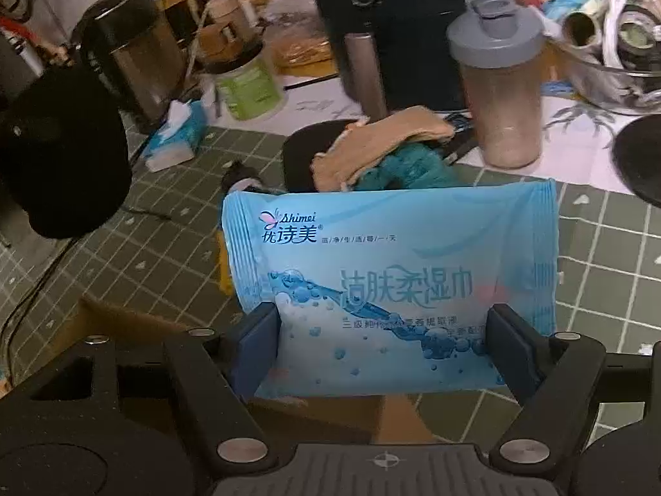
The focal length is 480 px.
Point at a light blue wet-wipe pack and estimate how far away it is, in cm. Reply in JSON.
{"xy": [393, 266], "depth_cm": 14.8}
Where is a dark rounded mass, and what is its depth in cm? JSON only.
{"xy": [65, 156], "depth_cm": 27.9}
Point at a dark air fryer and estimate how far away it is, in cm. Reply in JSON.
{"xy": [405, 9], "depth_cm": 49.9}
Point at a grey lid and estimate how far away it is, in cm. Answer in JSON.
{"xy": [497, 40], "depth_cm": 38.5}
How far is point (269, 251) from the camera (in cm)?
14.8
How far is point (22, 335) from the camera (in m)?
0.516
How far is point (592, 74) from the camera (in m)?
0.482
